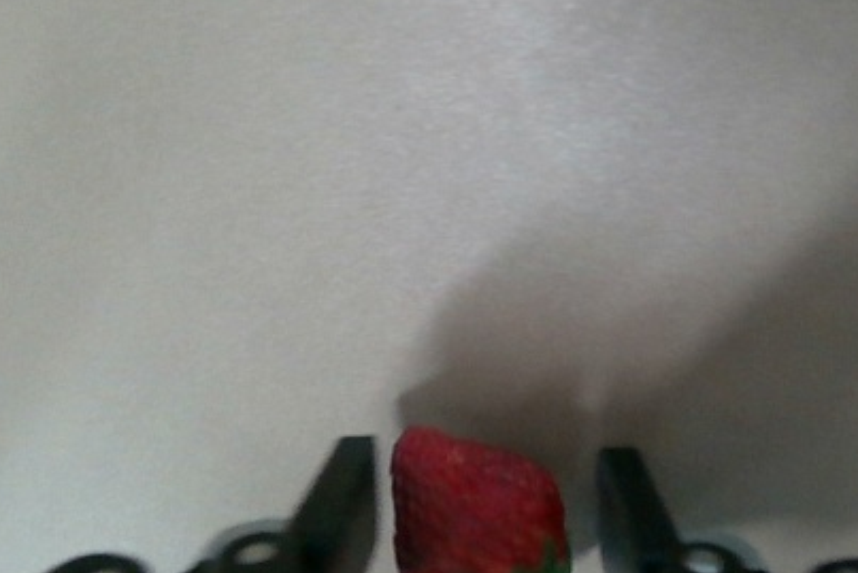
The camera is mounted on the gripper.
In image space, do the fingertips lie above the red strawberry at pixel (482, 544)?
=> Yes
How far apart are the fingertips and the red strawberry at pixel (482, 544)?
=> Roughly 2.9 cm
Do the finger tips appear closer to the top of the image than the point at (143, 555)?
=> Yes
